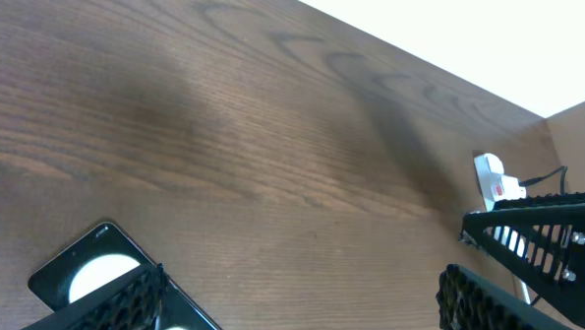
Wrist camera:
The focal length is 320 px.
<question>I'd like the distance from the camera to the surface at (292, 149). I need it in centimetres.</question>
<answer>Around 41.8 cm</answer>
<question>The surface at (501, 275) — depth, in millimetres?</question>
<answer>Around 549 mm</answer>
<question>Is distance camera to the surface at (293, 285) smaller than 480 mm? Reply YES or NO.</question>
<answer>YES</answer>
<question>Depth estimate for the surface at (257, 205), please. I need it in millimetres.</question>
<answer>Around 366 mm</answer>
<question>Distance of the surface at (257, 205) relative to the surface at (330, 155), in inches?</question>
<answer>Around 5.4 in</answer>
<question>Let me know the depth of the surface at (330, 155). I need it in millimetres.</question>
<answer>Around 447 mm</answer>
